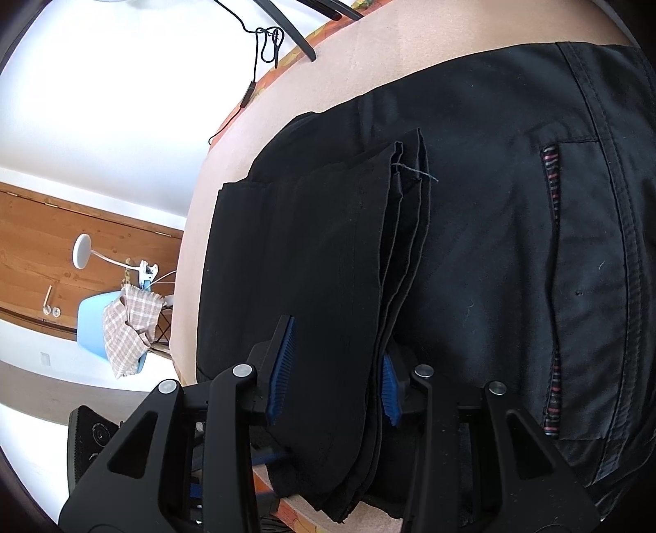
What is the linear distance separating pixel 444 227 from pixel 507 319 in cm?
4.8

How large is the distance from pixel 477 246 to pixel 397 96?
10.4cm

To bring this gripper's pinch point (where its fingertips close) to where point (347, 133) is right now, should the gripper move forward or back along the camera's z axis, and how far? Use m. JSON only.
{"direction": "forward", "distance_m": 0.023}

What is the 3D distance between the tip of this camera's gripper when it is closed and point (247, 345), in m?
0.100

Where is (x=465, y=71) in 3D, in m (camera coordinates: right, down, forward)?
(0.076, -0.105, 0.096)

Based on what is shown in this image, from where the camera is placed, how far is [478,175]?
0.092 meters

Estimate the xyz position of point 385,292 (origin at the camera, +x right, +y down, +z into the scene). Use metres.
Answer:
(0.026, 0.015, 0.112)

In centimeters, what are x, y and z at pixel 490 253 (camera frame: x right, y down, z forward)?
(6.4, -0.2, 8.7)

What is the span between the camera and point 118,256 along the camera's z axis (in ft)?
3.494

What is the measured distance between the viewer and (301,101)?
0.767 ft

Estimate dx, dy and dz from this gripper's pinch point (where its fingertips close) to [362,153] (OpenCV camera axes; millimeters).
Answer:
(18, -98, 7)

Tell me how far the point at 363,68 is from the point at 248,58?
1.081ft

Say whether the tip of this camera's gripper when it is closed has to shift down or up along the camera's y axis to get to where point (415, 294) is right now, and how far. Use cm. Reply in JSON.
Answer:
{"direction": "up", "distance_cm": 2.1}

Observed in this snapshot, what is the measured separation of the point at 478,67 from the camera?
9.0 centimetres

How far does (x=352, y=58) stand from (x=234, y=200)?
0.182 meters

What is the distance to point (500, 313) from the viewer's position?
3.09 inches

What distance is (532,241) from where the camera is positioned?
0.072 metres

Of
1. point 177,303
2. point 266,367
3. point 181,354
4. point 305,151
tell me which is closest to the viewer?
point 266,367

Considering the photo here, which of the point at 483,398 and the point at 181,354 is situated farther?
the point at 181,354

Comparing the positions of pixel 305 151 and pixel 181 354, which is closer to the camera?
pixel 305 151

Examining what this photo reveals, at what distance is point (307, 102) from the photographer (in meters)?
0.223

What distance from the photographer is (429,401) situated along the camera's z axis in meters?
0.062

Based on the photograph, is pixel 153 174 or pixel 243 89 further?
pixel 153 174

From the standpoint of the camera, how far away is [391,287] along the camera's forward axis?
11.1 cm

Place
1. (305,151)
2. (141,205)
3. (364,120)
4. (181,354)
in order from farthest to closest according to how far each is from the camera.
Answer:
1. (141,205)
2. (181,354)
3. (305,151)
4. (364,120)

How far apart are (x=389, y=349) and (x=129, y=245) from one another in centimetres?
154.0
